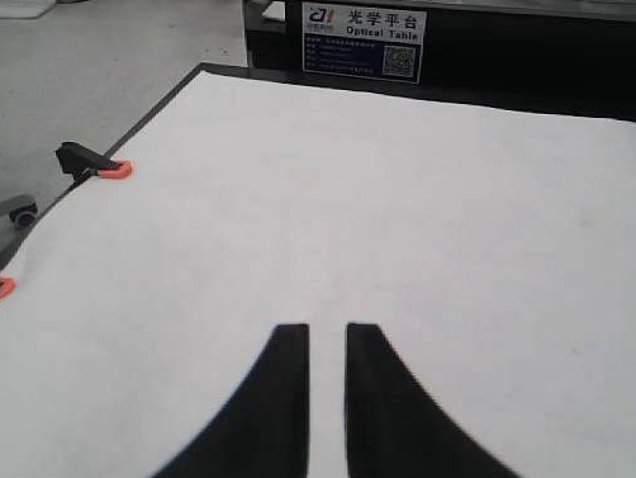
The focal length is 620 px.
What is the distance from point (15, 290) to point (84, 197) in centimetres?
8.8

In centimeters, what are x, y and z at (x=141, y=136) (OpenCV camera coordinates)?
(-13.3, -7.7, 46.9)

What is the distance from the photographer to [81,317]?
1.057 feet

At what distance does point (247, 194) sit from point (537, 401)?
21.5cm

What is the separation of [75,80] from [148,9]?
0.669 metres

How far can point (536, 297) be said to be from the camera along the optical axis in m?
0.329

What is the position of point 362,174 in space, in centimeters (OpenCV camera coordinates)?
(3.1, -4.4, 42.4)

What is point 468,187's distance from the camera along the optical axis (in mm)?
409

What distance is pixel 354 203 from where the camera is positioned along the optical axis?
39.8 cm

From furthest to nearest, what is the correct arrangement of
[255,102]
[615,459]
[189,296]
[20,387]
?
[255,102] > [189,296] > [20,387] > [615,459]

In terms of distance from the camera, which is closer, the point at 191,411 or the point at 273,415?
the point at 273,415

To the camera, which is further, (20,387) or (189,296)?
(189,296)

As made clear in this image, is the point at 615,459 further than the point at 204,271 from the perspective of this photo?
No

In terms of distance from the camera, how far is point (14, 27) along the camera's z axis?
2345 mm

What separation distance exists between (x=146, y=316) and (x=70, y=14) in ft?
8.136

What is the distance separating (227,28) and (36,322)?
212.8 cm

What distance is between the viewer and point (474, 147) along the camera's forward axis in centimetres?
44.9

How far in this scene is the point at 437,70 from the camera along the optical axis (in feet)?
1.930

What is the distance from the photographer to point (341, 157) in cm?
44.1

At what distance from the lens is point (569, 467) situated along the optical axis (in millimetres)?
255

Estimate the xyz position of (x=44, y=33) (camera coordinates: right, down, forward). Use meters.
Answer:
(-1.004, -0.756, 2.286)

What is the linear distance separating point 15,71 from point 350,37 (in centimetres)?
177.4

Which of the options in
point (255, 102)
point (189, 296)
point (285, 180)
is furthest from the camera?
point (255, 102)
